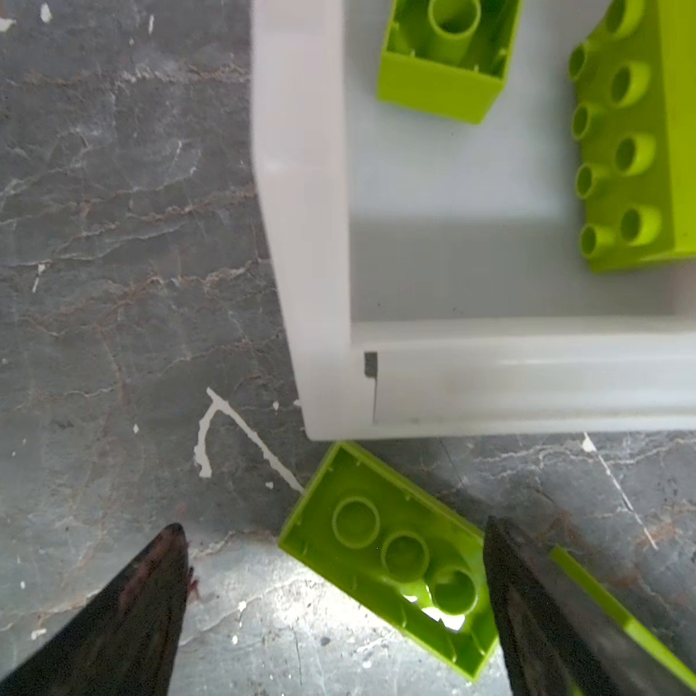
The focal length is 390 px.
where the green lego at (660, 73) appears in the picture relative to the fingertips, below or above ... above
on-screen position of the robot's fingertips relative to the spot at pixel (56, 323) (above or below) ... below
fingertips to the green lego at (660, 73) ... 13 centimeters
